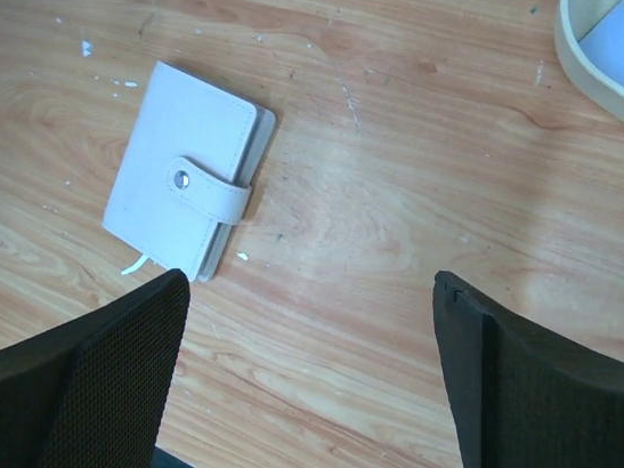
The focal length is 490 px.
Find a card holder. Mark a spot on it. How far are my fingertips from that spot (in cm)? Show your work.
Where the fingertips would meet: at (309, 283), depth ≈ 14.9 cm
Card holder: at (201, 130), depth ≈ 26.1 cm
Forward = object depth - fingertip depth = 26.1 - 14.9 = 11.2 cm
Right of the fingertips ≈ -6.2 cm
Down from the fingertips ≈ -6.6 cm
Straight-line distance = sqrt(forward^2 + right^2 + down^2) = sqrt(11.2^2 + (-6.2)^2 + (-6.6)^2) = 14.4 cm
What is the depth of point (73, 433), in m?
0.083
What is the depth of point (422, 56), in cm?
23.9
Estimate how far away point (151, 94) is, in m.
0.272
